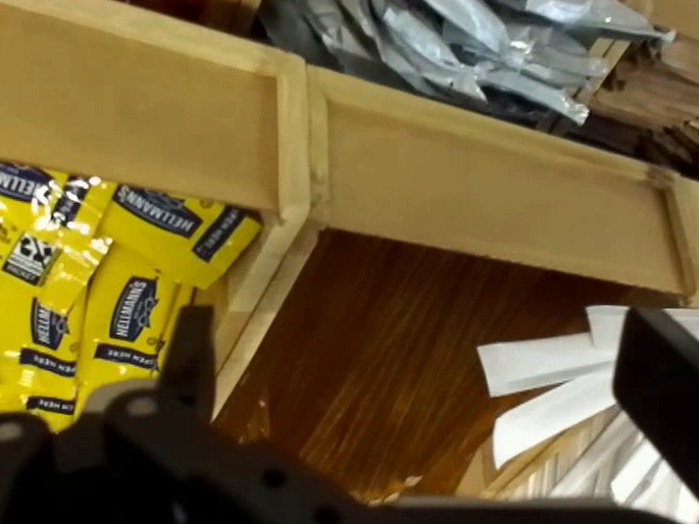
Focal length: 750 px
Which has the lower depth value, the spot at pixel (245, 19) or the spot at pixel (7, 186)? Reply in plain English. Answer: That would be the spot at pixel (7, 186).
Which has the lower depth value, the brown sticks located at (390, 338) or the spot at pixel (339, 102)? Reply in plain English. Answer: That would be the spot at pixel (339, 102).
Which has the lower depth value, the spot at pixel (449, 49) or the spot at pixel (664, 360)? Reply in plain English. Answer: That would be the spot at pixel (664, 360).
